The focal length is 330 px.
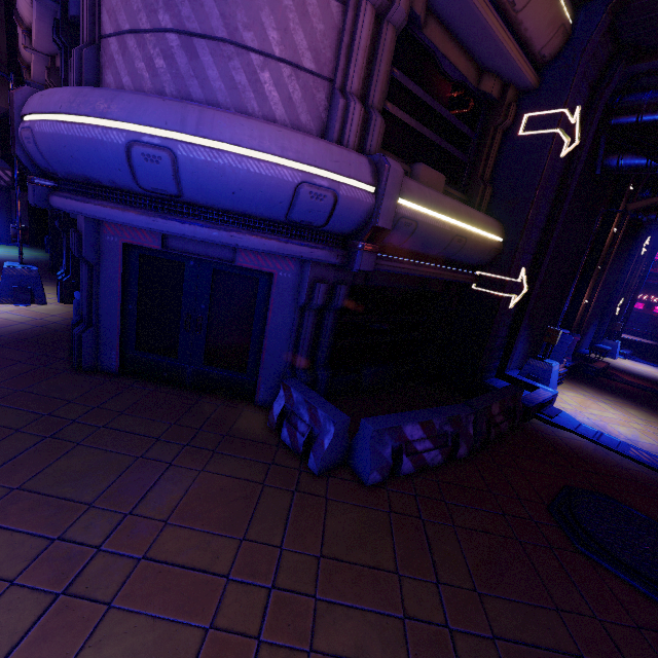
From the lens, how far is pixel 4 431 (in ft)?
14.9

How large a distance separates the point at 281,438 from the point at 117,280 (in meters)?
4.21

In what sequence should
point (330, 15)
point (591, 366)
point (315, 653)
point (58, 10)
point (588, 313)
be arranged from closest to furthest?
point (315, 653) → point (330, 15) → point (58, 10) → point (591, 366) → point (588, 313)

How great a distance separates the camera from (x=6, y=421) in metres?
4.75

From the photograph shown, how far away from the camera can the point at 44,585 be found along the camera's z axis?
289 cm

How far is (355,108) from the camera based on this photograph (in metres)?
5.06

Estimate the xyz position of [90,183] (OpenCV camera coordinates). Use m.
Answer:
(-3.46, -2.11, 4.78)

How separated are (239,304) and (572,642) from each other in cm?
619

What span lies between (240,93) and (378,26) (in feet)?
8.30

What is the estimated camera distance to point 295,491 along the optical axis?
4.52 m

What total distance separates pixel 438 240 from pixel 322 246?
8.95 feet

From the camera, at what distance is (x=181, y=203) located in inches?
182

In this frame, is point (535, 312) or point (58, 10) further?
point (535, 312)

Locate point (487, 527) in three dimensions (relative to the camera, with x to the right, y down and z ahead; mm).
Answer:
(2203, 2759, 4562)

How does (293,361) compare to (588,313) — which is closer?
(293,361)

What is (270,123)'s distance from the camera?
430 centimetres

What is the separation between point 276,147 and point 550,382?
10610 mm

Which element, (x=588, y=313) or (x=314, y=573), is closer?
(x=314, y=573)

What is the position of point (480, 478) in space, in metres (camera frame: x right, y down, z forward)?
(2.59, 2.56, 5.62)

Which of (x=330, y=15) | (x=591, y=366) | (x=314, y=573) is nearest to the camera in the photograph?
(x=314, y=573)

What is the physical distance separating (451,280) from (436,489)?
4.91 meters

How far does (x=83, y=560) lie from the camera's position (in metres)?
3.15

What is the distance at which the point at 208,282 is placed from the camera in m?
6.08
